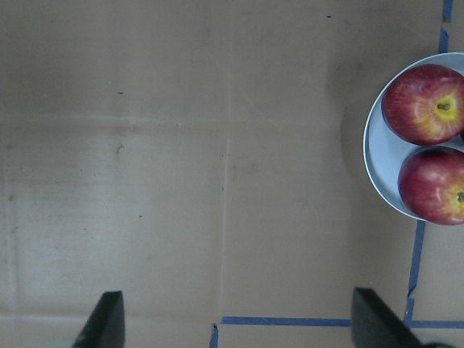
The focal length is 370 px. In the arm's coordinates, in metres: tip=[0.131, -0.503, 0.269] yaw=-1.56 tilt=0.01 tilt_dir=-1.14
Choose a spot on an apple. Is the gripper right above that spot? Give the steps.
Apple: pixel (424, 101)
Where the gripper would land: (217, 192)
Error right in the picture ≈ 0.189 m
Error up in the picture ≈ 0.095 m
Picture right, in the arm's axes = (cos(yaw), sin(yaw)) = (cos(-1.56), sin(-1.56)) = (0.011, -1.000)
Picture up, in the arm's axes = (-sin(yaw), cos(yaw)) = (1.000, 0.011)
Move = error right × picture right + error up × picture up = 0.189 × (0.011, -1.000) + 0.095 × (1.000, 0.011) = (0.097, -0.188) m
Target = tip + move = (0.131, -0.503) + (0.097, -0.188) = (0.228, -0.691) m
Length of the move = √(0.097² + (-0.188)²) = 0.212 m
Lined up (within 0.02 m)? 0.212 ≥ 0.02, so no
